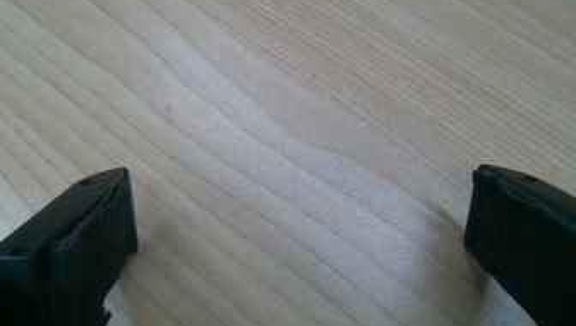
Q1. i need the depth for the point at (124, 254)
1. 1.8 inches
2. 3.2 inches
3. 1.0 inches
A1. 2. 3.2 inches

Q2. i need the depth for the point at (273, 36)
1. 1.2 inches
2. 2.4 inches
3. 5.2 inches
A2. 3. 5.2 inches

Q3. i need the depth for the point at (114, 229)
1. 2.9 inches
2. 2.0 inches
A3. 1. 2.9 inches

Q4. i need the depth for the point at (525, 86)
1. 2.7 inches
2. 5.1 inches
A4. 2. 5.1 inches

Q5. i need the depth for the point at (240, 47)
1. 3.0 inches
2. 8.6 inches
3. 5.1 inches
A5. 3. 5.1 inches

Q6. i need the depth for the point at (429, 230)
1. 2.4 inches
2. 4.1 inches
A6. 2. 4.1 inches

